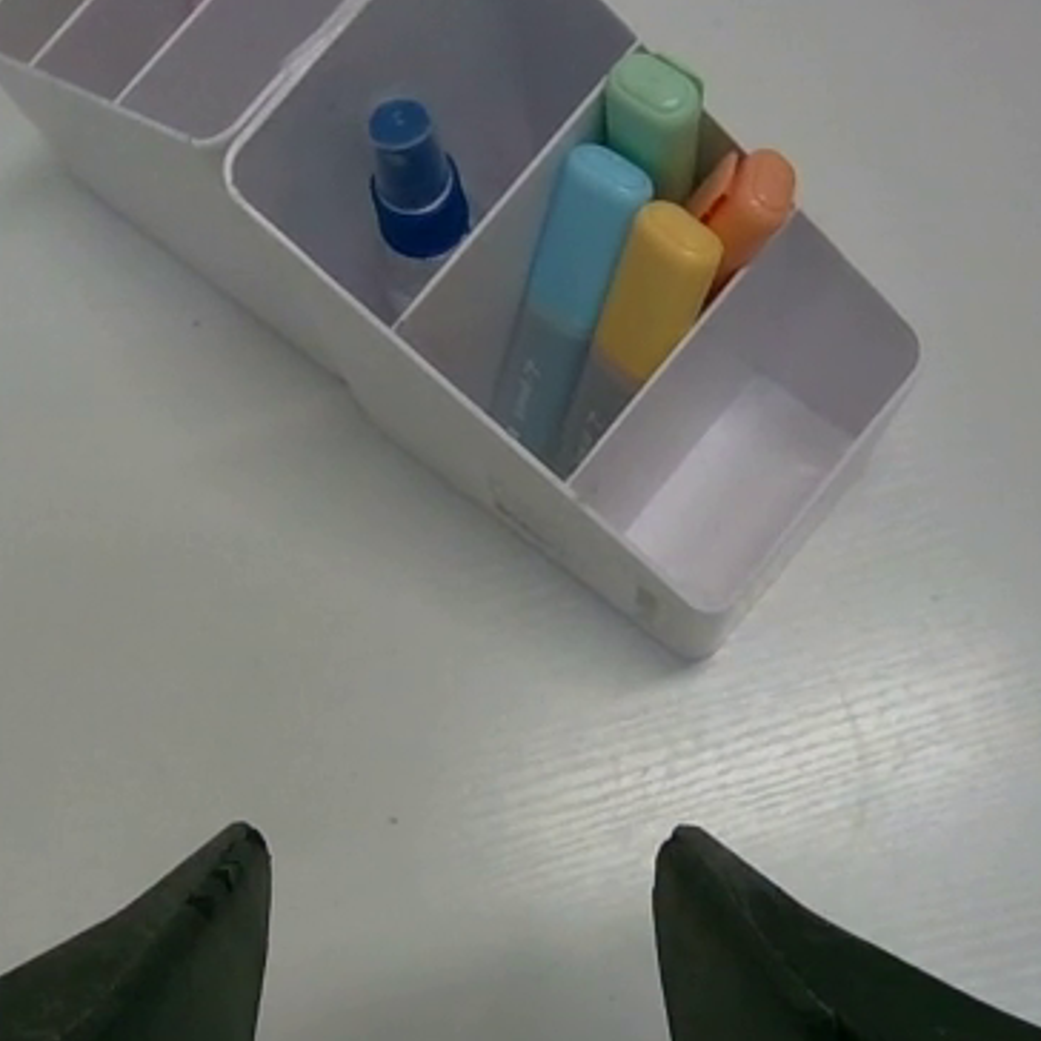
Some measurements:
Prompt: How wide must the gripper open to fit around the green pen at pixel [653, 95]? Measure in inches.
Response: approx. 0.8in

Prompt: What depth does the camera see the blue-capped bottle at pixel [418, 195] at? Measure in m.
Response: approx. 0.262m

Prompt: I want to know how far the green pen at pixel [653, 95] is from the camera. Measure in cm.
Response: approx. 25.5cm

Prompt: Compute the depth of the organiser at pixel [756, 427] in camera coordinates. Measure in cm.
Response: approx. 35.3cm

